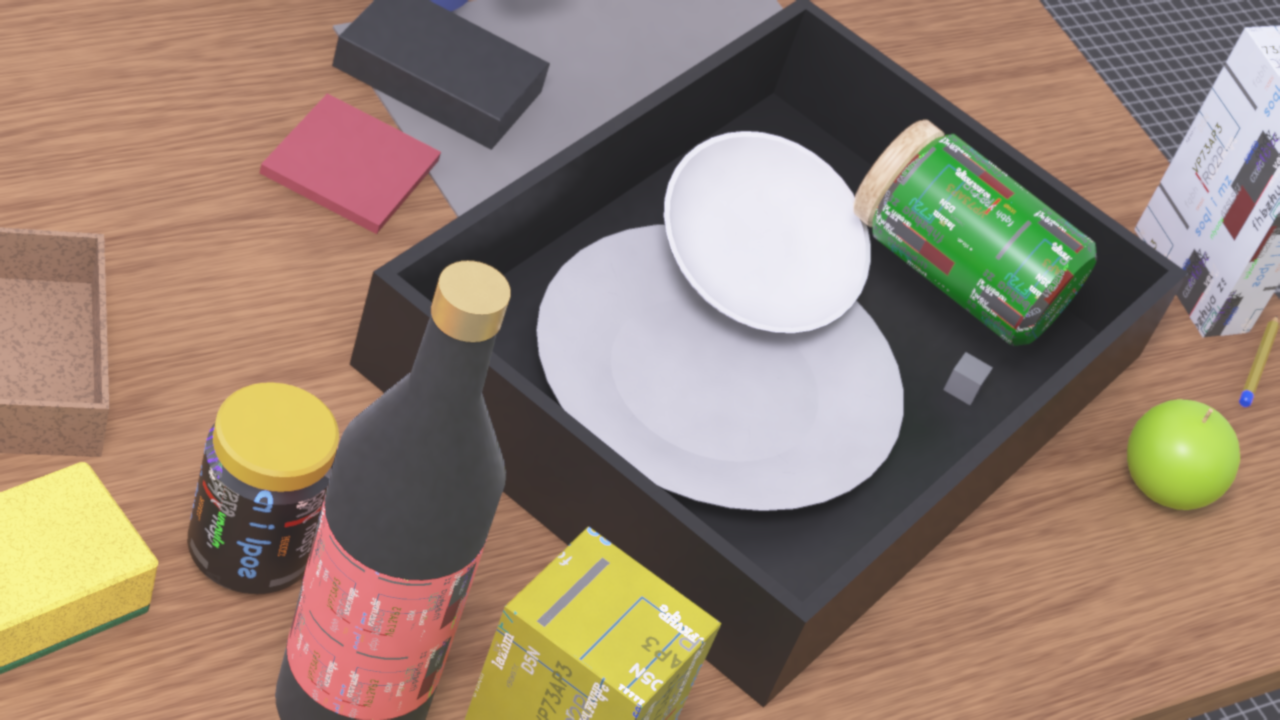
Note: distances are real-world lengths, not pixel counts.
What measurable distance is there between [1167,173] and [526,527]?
51.7cm

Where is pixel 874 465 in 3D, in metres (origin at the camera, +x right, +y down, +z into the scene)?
(0.131, 0.059, 1.449)

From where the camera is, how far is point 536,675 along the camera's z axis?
120.6cm

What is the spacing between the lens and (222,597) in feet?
4.286

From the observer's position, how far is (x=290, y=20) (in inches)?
63.55

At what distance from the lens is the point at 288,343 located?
56.41 inches

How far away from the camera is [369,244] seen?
1500 mm

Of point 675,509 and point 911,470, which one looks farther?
point 911,470

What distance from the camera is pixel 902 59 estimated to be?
174.4 cm

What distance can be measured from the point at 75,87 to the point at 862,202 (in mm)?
468

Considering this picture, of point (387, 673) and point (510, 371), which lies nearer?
point (387, 673)

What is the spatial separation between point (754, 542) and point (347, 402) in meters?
0.235

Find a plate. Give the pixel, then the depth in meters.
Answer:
(714, 382), 1.483 meters

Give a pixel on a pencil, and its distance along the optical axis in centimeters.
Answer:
(1259, 363), 161.7 centimeters

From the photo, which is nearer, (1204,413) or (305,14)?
(1204,413)

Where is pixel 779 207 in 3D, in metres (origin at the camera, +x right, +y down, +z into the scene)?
(0.084, -0.092, 1.553)

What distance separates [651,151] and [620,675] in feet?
1.549

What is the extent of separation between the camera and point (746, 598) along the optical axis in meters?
1.310

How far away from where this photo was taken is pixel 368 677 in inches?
47.46
